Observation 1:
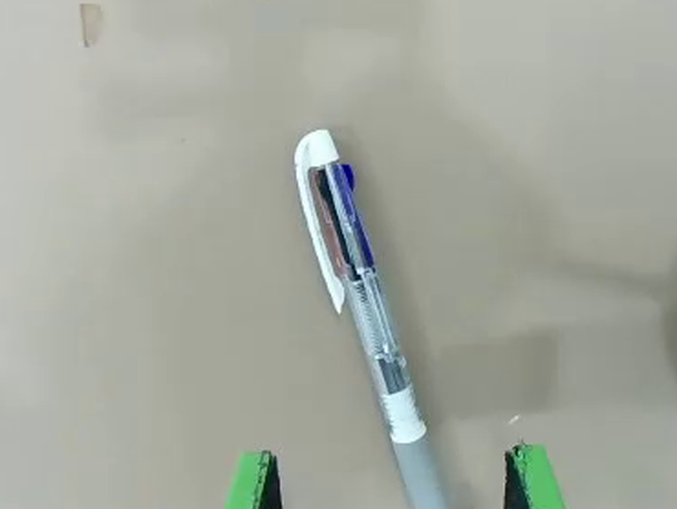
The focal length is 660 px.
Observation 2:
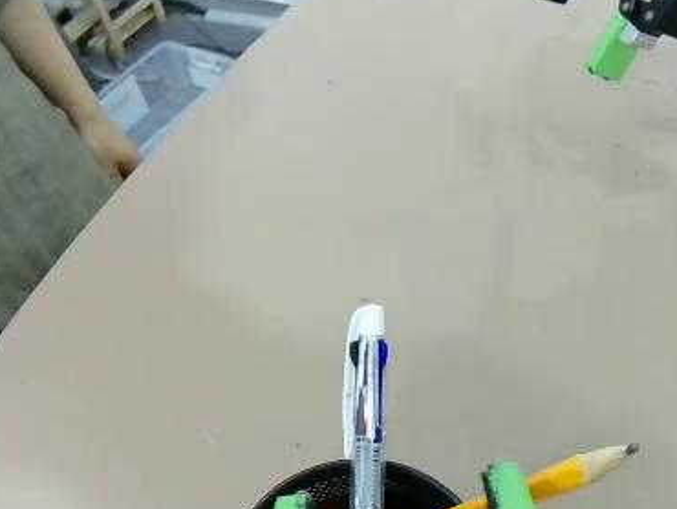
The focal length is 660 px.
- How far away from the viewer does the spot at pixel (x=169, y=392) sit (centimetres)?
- 31.8 centimetres
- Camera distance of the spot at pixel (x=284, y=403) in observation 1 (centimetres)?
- 19.5 centimetres
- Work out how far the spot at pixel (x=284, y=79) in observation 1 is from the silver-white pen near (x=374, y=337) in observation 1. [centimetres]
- 7.4 centimetres
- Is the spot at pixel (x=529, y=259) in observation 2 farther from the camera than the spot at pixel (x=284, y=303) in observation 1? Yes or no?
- yes
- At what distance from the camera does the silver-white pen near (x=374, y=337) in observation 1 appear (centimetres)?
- 18.2 centimetres
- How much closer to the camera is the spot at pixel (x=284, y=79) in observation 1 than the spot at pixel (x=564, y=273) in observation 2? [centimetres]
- 16.4 centimetres
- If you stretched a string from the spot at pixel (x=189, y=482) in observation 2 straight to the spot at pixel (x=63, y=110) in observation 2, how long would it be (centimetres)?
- 42.7 centimetres
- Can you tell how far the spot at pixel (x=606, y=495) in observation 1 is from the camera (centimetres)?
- 20.0 centimetres
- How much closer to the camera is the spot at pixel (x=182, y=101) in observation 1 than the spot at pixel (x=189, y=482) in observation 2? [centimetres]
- 11.7 centimetres
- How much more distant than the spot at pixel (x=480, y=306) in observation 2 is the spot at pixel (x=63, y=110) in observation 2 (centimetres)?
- 25.5 centimetres
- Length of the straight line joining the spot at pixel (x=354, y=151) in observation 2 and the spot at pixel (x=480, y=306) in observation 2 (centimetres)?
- 12.8 centimetres
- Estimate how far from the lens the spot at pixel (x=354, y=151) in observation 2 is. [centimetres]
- 39.8 centimetres
